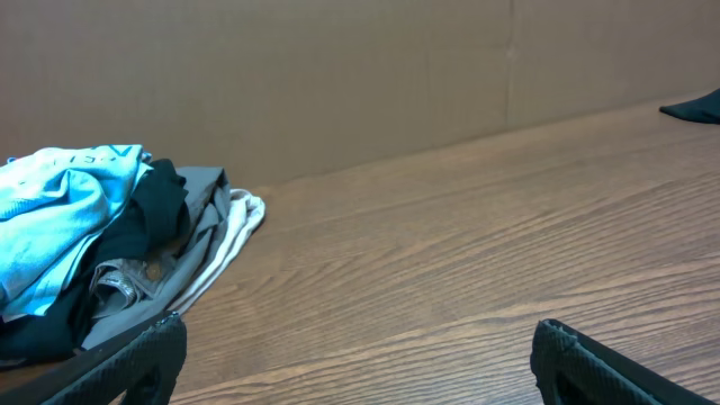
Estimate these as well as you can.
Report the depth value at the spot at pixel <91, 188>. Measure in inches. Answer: 12.4 in.
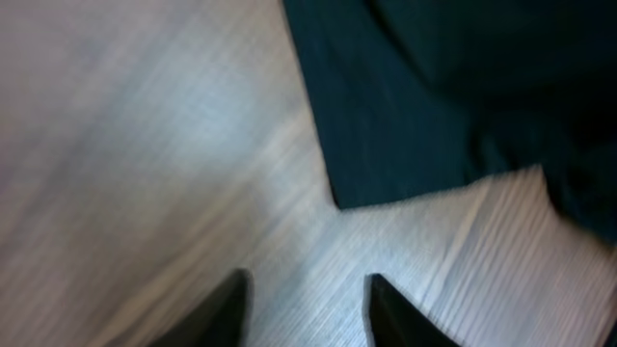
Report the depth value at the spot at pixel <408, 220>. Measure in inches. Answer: 9.5 in.
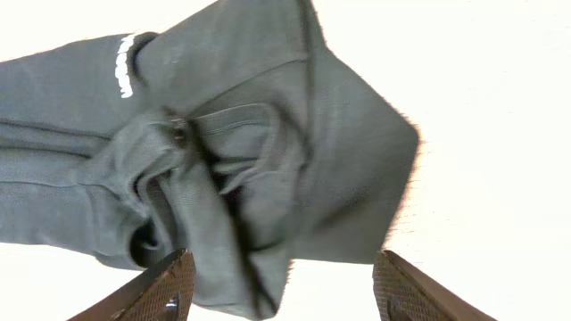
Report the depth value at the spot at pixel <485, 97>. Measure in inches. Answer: 7.1 in.
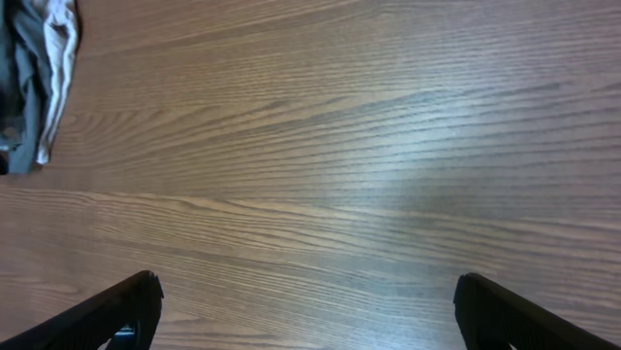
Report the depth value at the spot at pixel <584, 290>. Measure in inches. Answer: 10.6 in.
